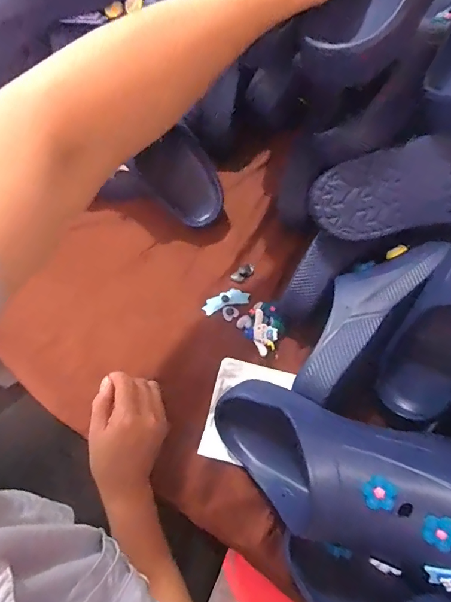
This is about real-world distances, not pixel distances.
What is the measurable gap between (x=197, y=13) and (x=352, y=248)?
0.29 m

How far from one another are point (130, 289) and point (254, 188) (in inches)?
9.44

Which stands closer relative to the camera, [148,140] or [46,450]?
[148,140]

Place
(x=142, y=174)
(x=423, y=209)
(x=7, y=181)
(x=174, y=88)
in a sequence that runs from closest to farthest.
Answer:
(x=7, y=181) → (x=174, y=88) → (x=423, y=209) → (x=142, y=174)

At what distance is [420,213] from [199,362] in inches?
12.25

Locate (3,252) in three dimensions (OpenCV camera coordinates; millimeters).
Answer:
(-126, -28, 233)

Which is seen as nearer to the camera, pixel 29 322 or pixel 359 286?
pixel 359 286

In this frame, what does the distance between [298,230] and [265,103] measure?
0.562 feet

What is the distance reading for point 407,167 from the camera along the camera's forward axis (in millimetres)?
421

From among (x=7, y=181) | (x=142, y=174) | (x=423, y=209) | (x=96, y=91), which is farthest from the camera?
(x=142, y=174)

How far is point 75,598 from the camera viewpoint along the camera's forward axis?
24.5 centimetres

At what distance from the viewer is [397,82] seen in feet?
1.46

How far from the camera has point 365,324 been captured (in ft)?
1.39

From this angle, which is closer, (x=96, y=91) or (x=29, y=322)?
(x=96, y=91)

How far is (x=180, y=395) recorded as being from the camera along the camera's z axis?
0.51 m

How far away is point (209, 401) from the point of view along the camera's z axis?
500 mm

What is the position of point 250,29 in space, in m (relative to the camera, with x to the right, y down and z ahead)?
(0.020, -0.218, 0.328)

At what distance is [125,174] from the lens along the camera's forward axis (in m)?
0.56

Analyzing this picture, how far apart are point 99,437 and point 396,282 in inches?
14.08

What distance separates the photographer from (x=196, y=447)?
0.48m

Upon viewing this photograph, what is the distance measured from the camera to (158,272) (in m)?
0.57

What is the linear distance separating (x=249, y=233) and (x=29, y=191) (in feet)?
1.26

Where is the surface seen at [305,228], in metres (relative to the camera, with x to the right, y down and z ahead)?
(0.112, -0.101, 0.574)
